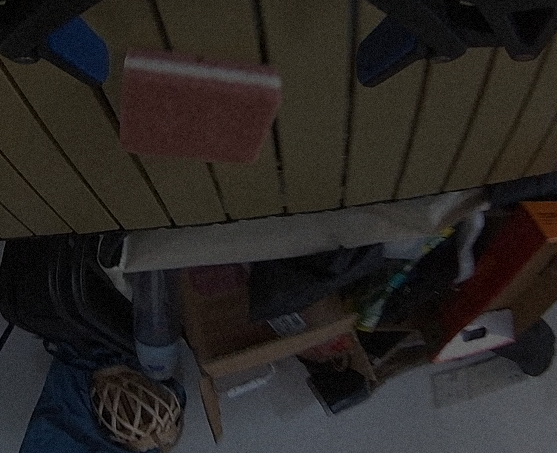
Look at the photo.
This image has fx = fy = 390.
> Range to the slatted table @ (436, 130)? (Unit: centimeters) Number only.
33
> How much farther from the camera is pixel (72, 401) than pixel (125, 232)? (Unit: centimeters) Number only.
22
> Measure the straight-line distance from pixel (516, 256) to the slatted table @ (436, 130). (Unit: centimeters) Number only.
26
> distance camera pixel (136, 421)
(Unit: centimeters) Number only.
70
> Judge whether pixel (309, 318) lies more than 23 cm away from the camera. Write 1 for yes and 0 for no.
1
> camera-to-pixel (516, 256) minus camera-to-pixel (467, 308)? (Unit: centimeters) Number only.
-10
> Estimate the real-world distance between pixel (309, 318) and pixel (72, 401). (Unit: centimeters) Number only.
52
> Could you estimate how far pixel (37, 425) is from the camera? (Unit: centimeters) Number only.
64
